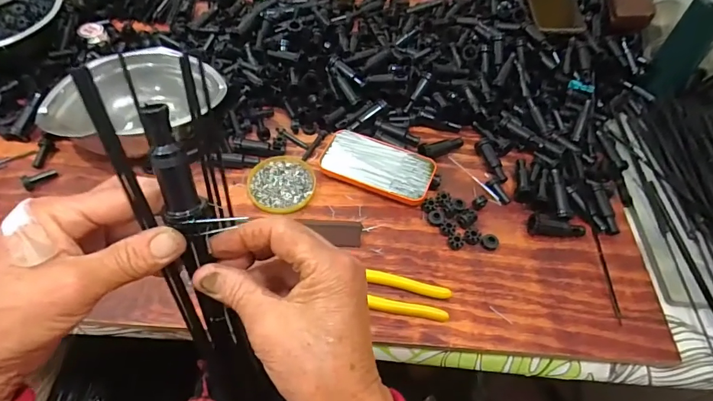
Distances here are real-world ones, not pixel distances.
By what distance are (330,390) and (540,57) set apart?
0.656 meters

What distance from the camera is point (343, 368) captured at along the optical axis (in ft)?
0.724

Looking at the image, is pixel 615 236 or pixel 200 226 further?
pixel 615 236

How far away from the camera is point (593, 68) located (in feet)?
2.195

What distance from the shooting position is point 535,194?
55.3 cm

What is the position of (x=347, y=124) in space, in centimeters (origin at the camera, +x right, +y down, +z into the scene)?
(-1.2, -10.9, 60.6)

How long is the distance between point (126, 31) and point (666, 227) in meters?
0.849

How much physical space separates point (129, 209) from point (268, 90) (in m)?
0.408

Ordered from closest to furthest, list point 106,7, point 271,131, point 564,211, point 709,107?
point 564,211 < point 271,131 < point 709,107 < point 106,7

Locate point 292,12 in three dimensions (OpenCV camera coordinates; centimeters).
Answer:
(-10.8, -31.9, 72.1)

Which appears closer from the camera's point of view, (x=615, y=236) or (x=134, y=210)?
(x=134, y=210)

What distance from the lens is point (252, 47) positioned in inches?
25.46

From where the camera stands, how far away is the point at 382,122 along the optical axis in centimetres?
59.5

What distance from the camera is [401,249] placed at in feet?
1.653

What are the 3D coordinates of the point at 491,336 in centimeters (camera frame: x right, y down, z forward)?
(14.2, 14.3, 44.6)

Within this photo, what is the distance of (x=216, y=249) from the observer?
25.1 cm

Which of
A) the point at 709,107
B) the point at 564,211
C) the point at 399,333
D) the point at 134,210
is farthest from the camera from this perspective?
the point at 709,107

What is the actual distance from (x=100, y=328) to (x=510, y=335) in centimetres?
43.2

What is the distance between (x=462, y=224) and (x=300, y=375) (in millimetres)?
343

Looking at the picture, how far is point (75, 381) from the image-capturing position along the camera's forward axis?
96.4cm

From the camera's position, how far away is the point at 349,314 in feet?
0.761

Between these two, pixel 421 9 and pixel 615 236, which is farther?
pixel 421 9
